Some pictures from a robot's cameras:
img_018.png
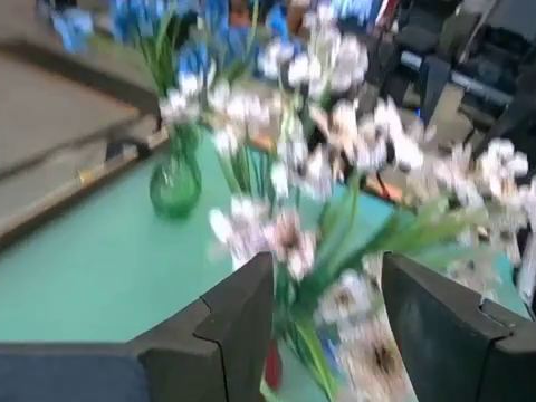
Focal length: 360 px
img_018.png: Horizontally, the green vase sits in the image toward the left.
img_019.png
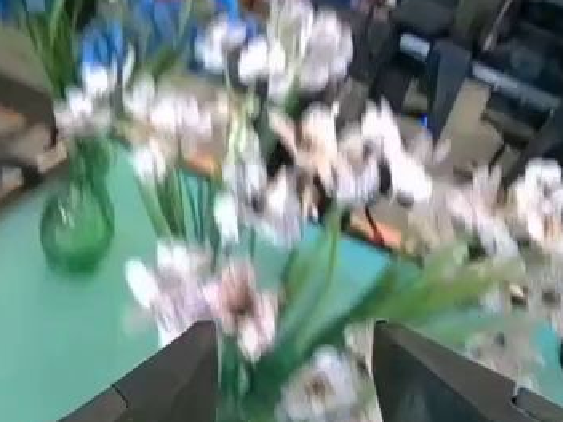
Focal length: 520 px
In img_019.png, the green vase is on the left.
